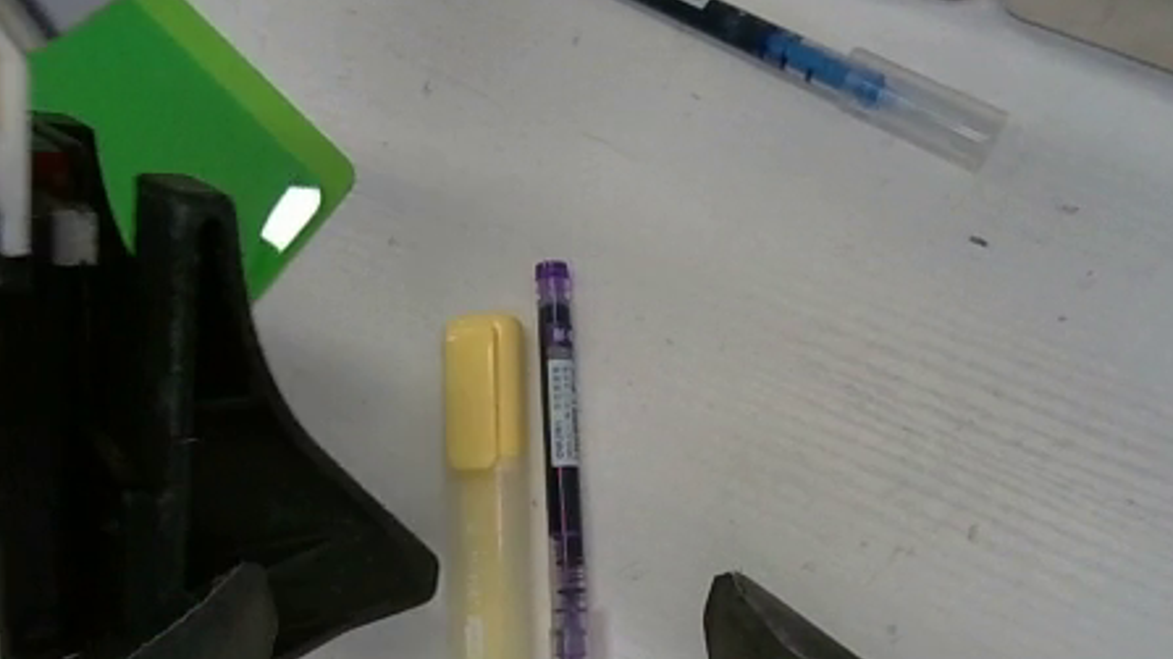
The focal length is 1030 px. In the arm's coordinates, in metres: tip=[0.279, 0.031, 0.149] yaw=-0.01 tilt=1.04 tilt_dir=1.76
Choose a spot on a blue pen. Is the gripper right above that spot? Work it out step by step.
Blue pen: at (767, 40)
Spot straight below the gripper: (666, 601)
Gap right in the image ≈ 0.031 m
Gap up in the image ≈ 0.148 m
Image right, in the arm's axes = (cos(yaw), sin(yaw)) = (cos(-0.01), sin(-0.01)) = (1.000, -0.010)
Image up, in the arm's axes = (-sin(yaw), cos(yaw)) = (0.010, 1.000)
Move = gap right × image right + gap up × image up = 0.031 × (1.000, -0.010) + 0.148 × (0.010, 1.000) = (0.032, 0.148) m
New position = tip + move = (0.279, 0.031) + (0.032, 0.148) = (0.311, 0.179) m
Length of the move = √(0.032² + 0.148²) = 0.151 m
Lined up (within 0.02 m)? 0.151 ≥ 0.02, so no
